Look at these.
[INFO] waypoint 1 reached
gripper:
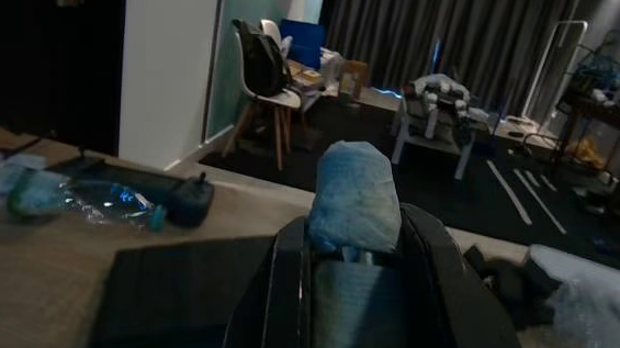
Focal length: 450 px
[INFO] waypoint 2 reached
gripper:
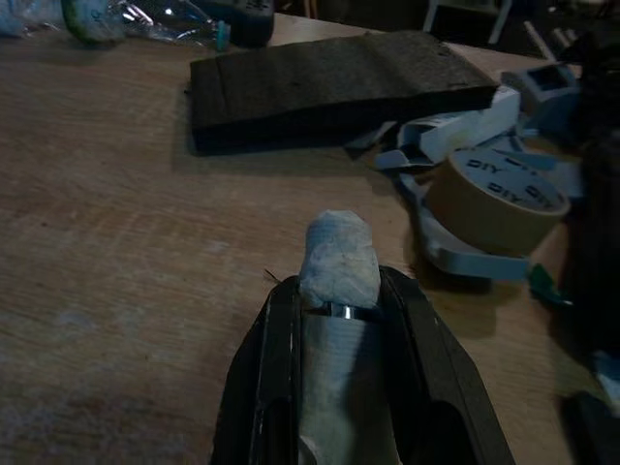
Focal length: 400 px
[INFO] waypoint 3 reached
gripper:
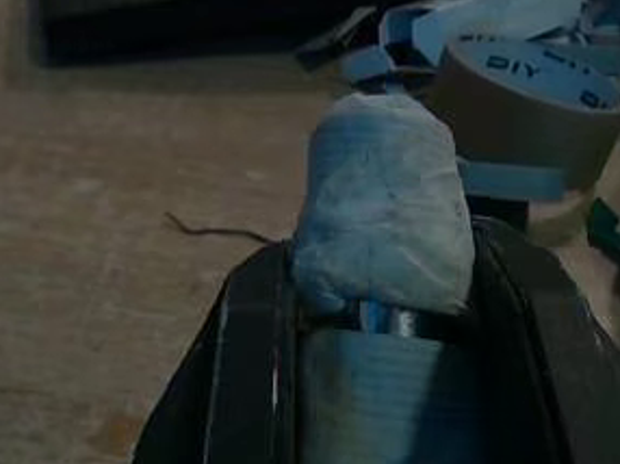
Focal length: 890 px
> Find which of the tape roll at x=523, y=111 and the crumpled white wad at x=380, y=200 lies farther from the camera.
the tape roll
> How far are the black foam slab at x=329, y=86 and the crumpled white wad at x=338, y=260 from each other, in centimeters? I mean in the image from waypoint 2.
22.4 centimetres
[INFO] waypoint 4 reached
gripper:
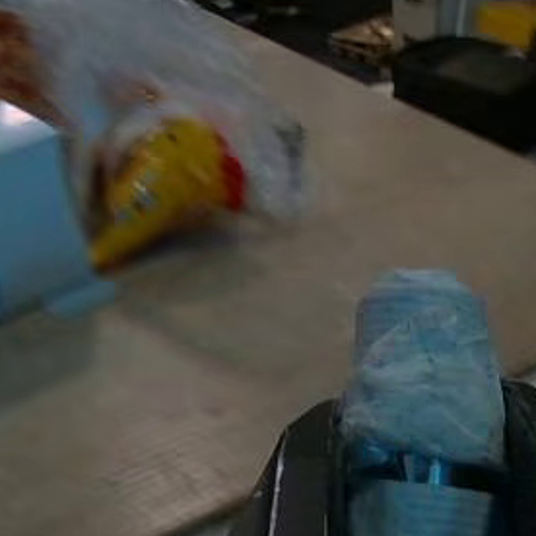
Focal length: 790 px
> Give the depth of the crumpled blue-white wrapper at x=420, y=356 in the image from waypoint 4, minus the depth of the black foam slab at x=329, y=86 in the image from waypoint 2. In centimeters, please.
-19.4 centimetres
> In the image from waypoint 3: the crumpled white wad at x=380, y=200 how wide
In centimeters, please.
1.9 centimetres
